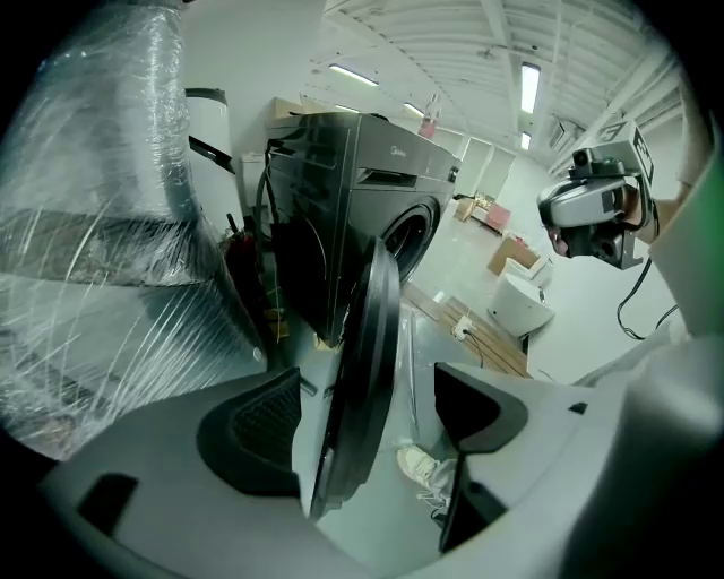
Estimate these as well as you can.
<question>For this image, is the point at (x=396, y=144) less than 10 centimeters away from the camera? Reply YES or NO.</question>
<answer>NO</answer>
<question>the depth at the point at (x=303, y=428) in cm? Leave out the unit.</question>
<answer>55.0</answer>
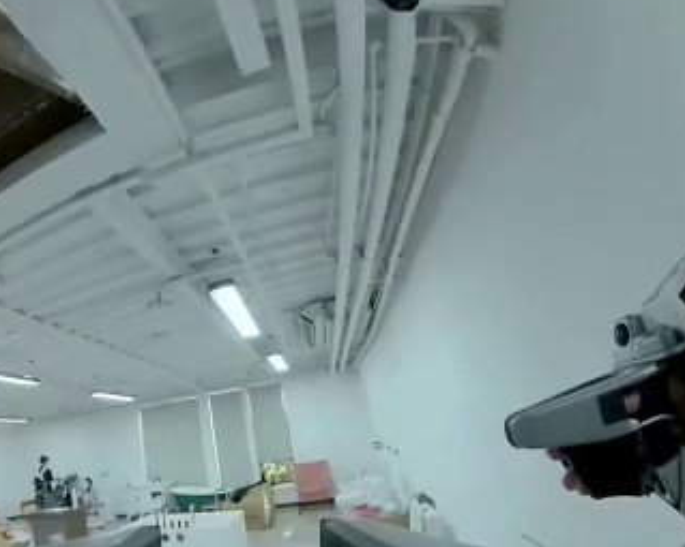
<question>For this image, is the point at (x=228, y=294) less than 90 centimeters away from the camera? Reply YES or NO.</question>
<answer>NO</answer>
<question>the depth at the point at (x=56, y=314) in cm? Leave out the unit.</question>
<answer>216.7</answer>
